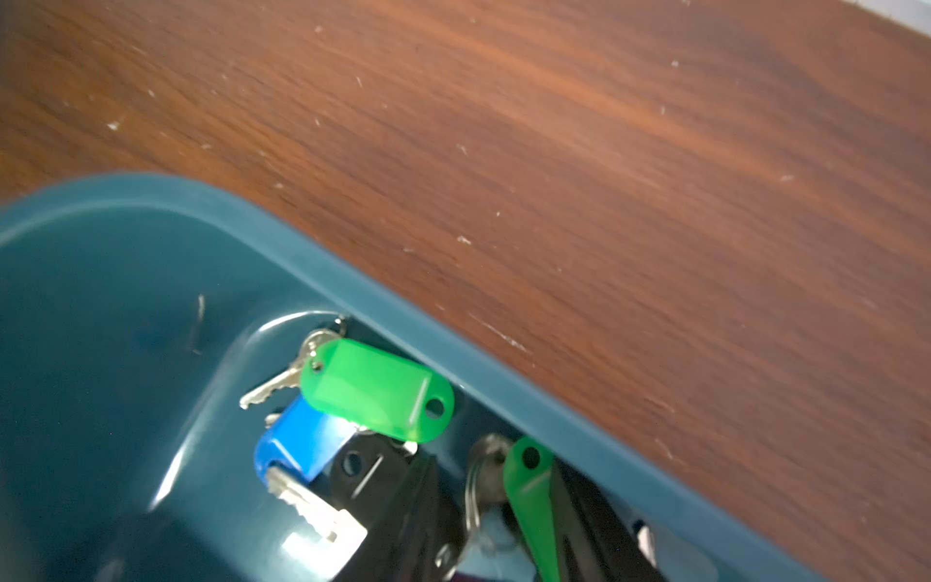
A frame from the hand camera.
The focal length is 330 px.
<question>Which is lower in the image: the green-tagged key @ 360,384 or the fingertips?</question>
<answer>The fingertips.</answer>
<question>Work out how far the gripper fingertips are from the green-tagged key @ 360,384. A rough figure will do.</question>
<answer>0.05 meters.</answer>
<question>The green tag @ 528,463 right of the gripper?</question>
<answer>Yes.</answer>
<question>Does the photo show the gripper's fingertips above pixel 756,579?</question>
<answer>Yes.</answer>
